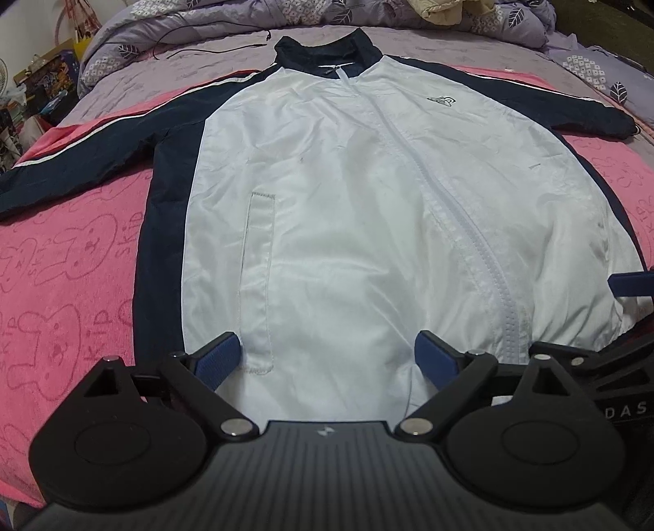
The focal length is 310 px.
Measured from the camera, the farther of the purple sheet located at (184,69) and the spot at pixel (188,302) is the purple sheet located at (184,69).
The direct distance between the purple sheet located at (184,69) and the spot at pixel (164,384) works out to 0.76 m.
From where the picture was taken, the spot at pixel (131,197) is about 0.27 m away.
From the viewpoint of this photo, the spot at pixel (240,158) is 0.26 m away.
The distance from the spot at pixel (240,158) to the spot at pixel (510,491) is 0.28 m.
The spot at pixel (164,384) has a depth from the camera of 0.08 m.
